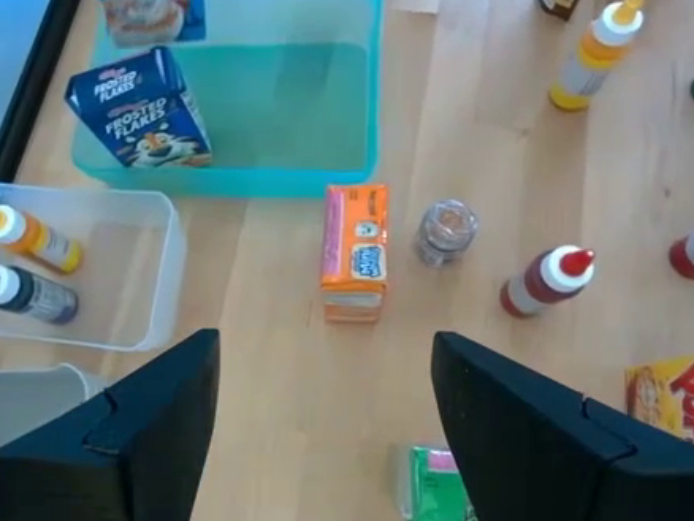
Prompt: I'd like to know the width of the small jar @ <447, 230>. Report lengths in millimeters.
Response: roughly 38 mm

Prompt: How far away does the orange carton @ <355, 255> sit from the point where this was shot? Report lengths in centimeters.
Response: roughly 31.1 cm

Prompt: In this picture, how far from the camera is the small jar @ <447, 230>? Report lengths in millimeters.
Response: roughly 377 mm

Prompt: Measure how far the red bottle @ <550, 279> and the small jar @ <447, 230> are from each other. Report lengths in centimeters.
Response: roughly 7.9 cm

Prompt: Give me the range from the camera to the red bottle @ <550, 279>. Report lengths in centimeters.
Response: roughly 32.6 cm

